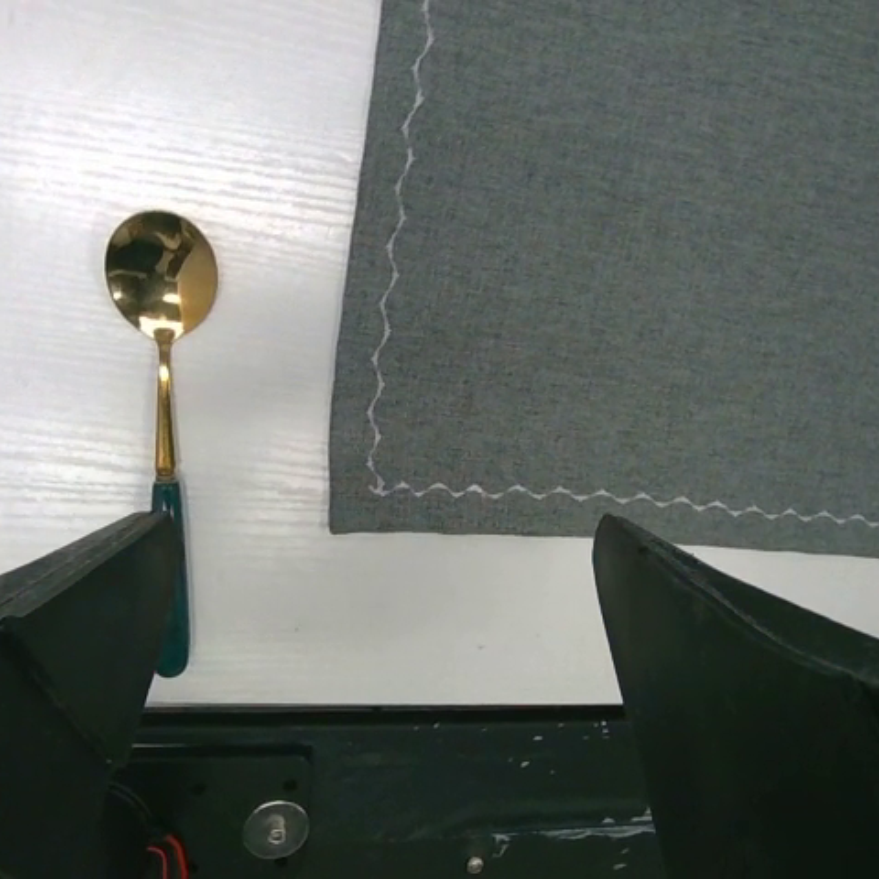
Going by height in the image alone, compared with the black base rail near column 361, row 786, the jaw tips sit higher.
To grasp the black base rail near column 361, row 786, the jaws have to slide left.
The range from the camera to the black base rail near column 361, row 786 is 13 in.
